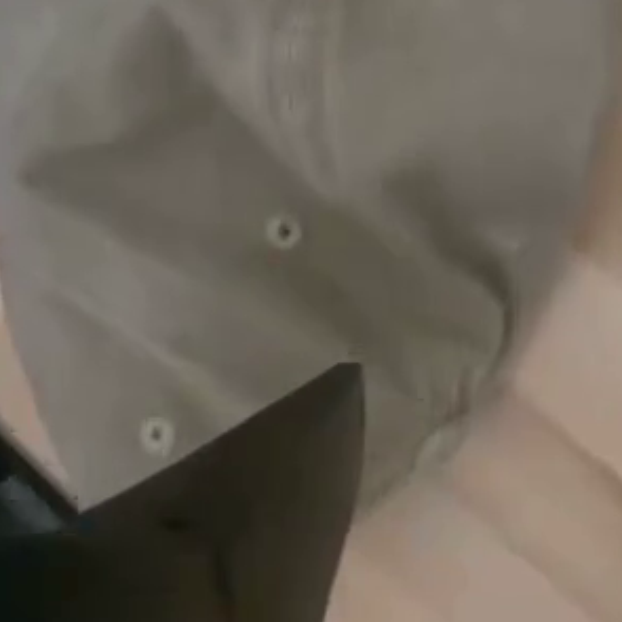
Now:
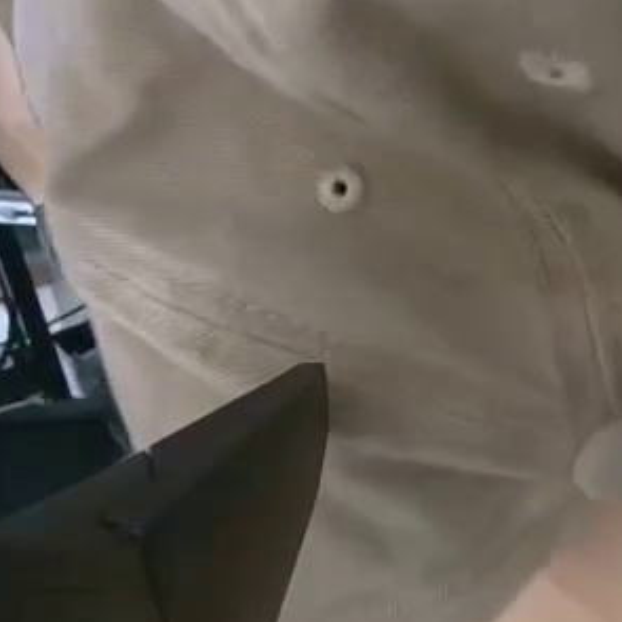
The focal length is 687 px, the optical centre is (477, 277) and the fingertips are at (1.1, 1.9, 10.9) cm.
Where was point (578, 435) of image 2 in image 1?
[430, 428]
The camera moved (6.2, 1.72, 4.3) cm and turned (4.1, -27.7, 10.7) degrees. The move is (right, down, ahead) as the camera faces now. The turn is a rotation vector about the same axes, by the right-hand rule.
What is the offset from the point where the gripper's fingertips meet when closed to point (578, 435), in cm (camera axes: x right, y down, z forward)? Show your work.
Same point in image 1: (430, 428)
Lens distortion: small
Corrected for the turn = (430, 428) rotated by (-4.1, 27.7, -10.7) degrees = (820, 472)
Disparity in x = 820 − 578 = 242 px
Pixels from centre = 820 − 477 = 343 px
Depth = (focal length × move right − pixels from centre × move ahead) / disparity = (687 × 6.2 − 343 × 4.3) / 242 = (4259.4 − 1474.9) / 242 = 2784.5 / 242 = 11.5 cm
Right of the camera = (x − centre x) × depth / focal length = (578 − 477) × 11.5 / 687 = 1.7 cm
Down from the camera = (y − centre y) × depth / focal length = (435 − 277) × 11.5 / 687 = 2.6 cm
Offset = (right, down, depth) − fingertips = (1.7, 2.6, 11.5) − (1.1, 1.9, 10.9) = (0.6, 0.7, 0.6) cm
Between the fingers? yes
